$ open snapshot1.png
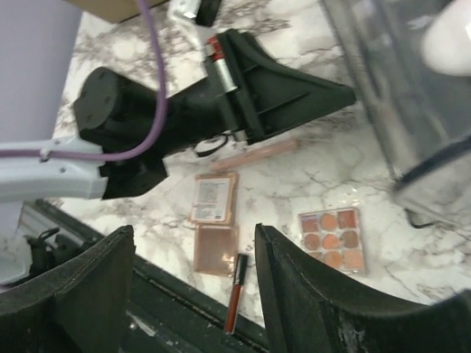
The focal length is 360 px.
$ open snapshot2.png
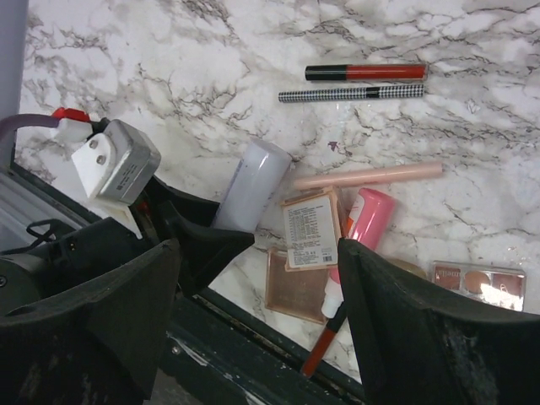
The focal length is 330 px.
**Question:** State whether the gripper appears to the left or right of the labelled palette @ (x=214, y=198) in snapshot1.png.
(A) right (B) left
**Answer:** B

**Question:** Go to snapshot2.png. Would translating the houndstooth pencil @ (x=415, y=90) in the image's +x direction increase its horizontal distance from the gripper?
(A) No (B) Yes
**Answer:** B

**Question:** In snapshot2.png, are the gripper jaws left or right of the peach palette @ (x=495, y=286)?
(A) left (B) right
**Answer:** A

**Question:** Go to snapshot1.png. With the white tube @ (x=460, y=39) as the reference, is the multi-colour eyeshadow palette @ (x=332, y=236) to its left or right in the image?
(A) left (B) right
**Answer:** A

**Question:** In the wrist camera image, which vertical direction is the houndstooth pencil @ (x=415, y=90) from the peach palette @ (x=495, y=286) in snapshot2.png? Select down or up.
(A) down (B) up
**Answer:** B

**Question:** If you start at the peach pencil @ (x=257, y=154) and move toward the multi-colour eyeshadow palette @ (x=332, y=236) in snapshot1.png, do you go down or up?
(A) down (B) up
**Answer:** A

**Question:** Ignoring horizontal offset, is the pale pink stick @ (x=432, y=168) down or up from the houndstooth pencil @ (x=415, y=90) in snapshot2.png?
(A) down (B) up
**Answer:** A

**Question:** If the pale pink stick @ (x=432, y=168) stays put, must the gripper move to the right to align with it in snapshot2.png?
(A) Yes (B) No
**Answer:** A

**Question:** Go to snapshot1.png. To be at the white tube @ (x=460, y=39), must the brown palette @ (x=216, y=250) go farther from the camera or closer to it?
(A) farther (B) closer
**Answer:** B

